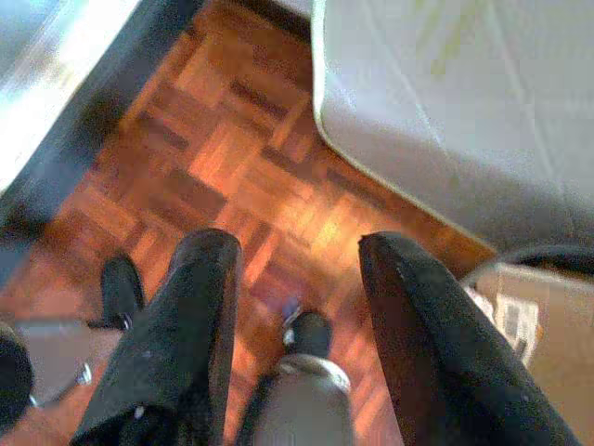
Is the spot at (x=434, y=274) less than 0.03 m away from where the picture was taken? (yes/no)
no

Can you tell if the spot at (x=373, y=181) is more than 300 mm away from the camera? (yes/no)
yes

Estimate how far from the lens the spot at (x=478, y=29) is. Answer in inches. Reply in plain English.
The spot at (x=478, y=29) lies at roughly 9.1 in from the camera.

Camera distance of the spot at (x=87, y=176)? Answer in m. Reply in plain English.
The spot at (x=87, y=176) lies at roughly 0.720 m from the camera.

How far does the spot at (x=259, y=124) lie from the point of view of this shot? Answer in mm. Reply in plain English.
From where the picture was taken, the spot at (x=259, y=124) is about 700 mm away.

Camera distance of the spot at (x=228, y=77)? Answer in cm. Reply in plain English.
Along the camera's viewing axis, the spot at (x=228, y=77) is 71.6 cm out.

